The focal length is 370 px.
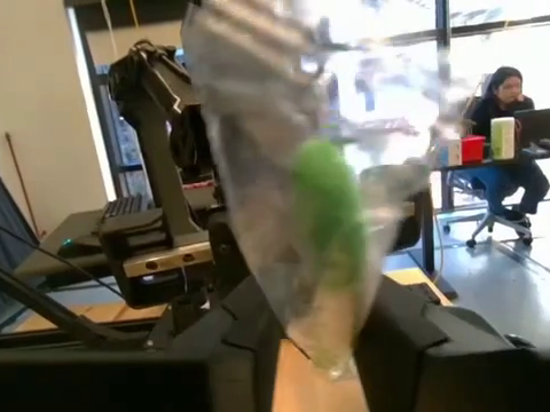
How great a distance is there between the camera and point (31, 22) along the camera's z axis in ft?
9.949

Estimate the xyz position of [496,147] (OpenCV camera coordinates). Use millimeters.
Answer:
(1211, -323, 1987)

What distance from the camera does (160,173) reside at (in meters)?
0.520

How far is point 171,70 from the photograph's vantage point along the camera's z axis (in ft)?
1.396

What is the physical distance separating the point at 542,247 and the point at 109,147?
3.693 m

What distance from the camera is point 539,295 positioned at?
2.091m

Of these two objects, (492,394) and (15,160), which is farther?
(15,160)

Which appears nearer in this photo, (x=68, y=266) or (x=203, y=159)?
(x=203, y=159)

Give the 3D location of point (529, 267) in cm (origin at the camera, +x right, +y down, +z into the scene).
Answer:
(170.2, 40.9, 242.0)

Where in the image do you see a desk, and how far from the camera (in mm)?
(462, 167), 2005 mm

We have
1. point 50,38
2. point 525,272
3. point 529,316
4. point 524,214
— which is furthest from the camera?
point 50,38

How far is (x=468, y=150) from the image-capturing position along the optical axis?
199.6 centimetres

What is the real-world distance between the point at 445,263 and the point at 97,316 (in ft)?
8.270

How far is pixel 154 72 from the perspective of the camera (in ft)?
1.364

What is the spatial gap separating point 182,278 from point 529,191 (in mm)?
2953

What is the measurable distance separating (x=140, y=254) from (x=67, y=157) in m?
3.531

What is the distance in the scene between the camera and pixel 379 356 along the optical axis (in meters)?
0.075

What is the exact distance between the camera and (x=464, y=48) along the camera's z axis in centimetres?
314.4
